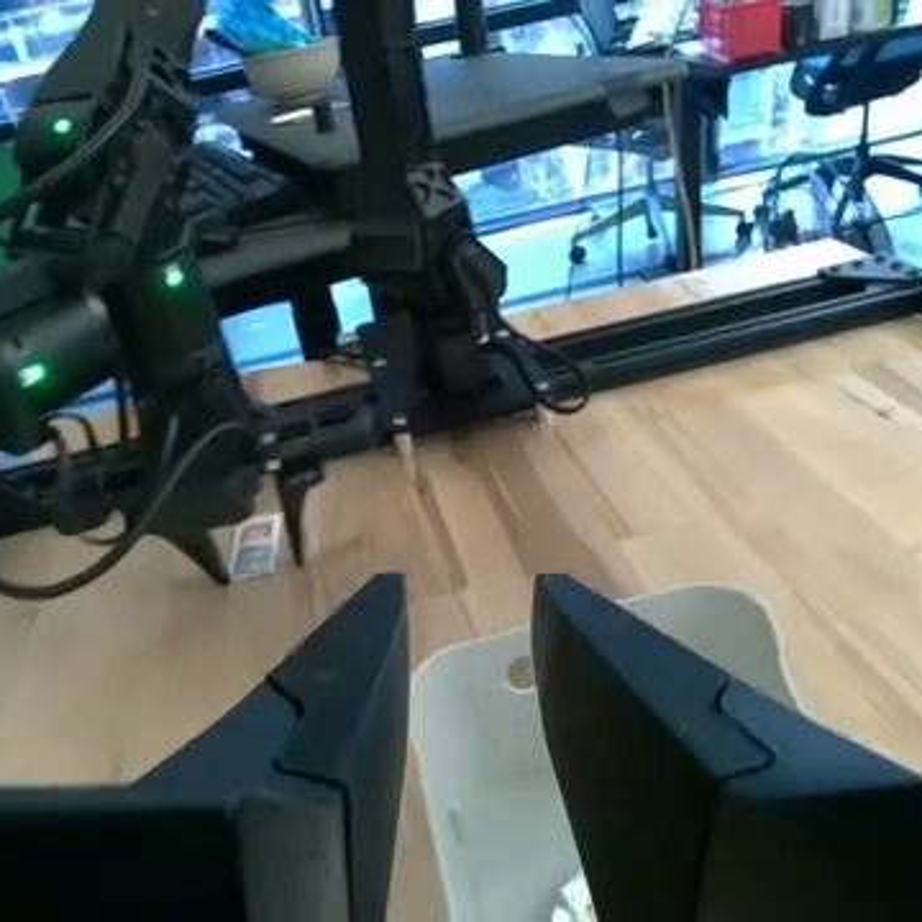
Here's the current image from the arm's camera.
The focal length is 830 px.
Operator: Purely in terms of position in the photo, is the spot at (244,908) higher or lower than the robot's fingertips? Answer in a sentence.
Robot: The spot at (244,908) is lower in the photo.
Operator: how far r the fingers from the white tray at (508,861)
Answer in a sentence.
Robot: The Euclidean distance from the gripper fingertips to the white tray is 0.253 m.
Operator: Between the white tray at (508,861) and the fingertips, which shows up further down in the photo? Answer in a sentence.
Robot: In the photo, the white tray at (508,861) appears further down.
